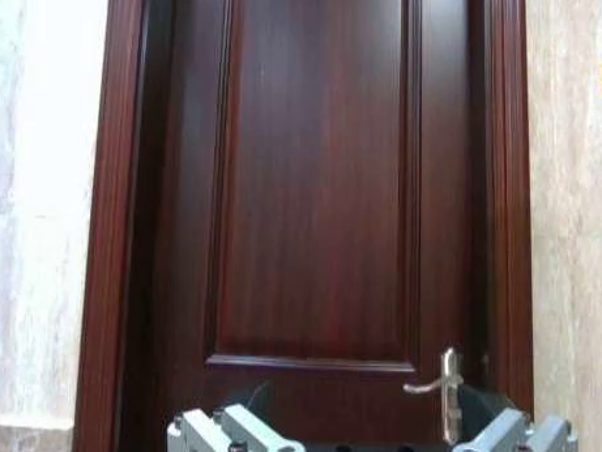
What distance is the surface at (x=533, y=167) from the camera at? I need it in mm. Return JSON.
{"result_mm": 776}

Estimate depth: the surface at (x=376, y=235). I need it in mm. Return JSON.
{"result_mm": 889}

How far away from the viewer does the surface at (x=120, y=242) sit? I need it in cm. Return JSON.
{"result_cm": 81.2}

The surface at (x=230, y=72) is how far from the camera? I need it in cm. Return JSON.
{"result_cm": 98.0}

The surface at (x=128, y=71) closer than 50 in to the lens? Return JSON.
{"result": true}

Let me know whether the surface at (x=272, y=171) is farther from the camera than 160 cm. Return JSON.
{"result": false}

